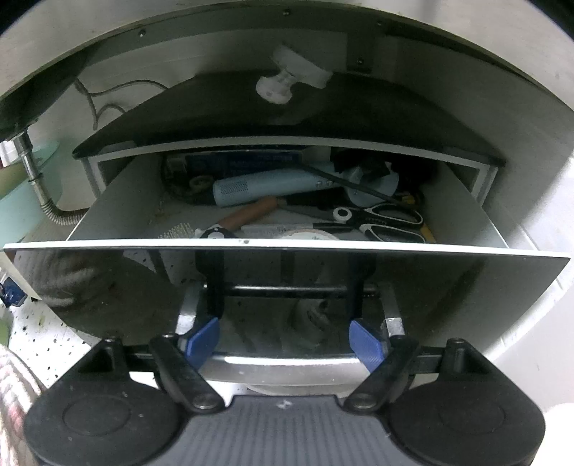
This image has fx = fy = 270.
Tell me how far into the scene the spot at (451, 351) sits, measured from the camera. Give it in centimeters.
It's about 7.4 centimeters away.
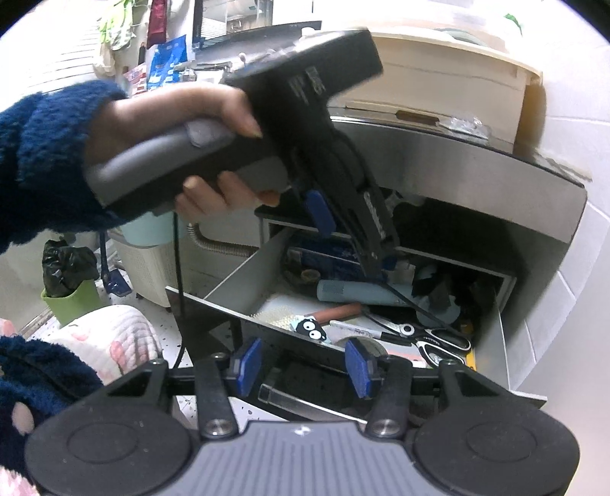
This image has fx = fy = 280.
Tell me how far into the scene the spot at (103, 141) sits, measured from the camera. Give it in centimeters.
It's about 10.7 centimeters away.
